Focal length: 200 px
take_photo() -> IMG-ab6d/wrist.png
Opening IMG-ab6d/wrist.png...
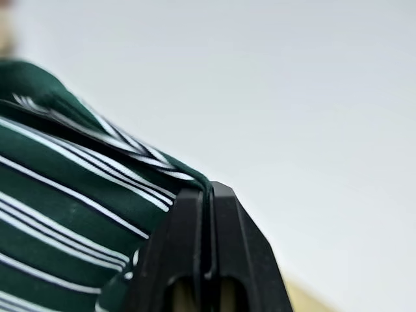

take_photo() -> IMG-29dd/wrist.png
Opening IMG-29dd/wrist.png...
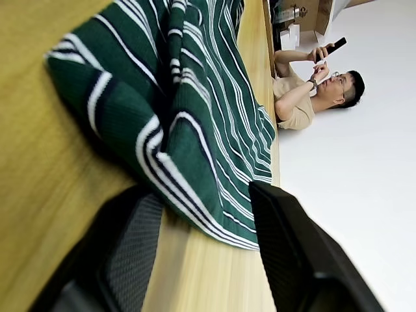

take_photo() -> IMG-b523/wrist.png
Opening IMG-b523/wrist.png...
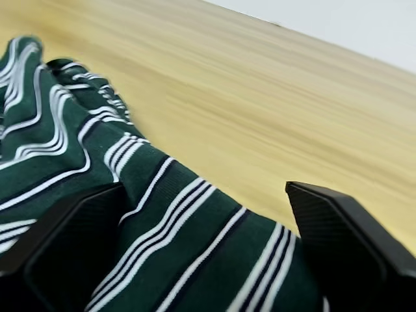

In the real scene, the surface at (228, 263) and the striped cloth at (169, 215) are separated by 0.031 m, point to point.
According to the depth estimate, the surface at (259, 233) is 0.082 m from the camera.
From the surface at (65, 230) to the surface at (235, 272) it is 0.059 m.
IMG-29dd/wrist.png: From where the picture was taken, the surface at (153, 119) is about 0.069 m away.
